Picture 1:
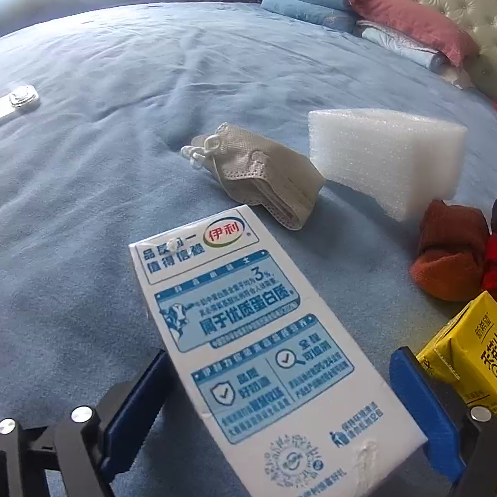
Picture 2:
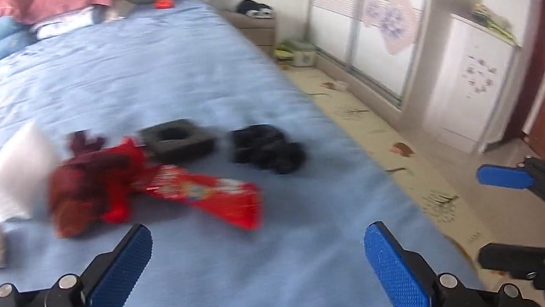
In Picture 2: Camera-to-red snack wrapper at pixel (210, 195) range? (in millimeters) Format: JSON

{"result_mm": 208}

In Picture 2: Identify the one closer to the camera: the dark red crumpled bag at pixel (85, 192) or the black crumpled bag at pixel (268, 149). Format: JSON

{"result": "dark red crumpled bag"}

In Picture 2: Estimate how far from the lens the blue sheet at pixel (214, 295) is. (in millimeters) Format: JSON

{"result_mm": 160}

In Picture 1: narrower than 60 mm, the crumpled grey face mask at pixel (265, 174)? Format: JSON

{"result": true}

